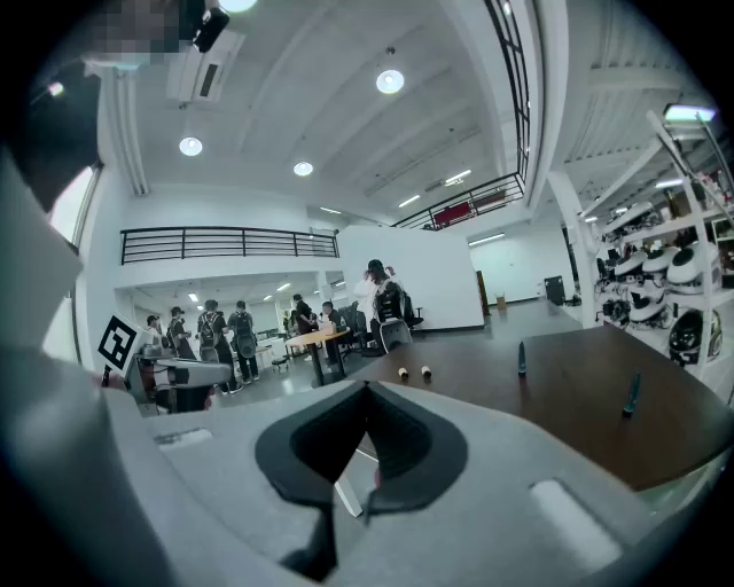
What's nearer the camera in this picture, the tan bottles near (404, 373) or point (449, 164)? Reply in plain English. Going with the tan bottles near (404, 373).
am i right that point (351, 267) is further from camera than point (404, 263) Yes
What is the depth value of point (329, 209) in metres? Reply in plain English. The camera is 6.2 m from point (329, 209).
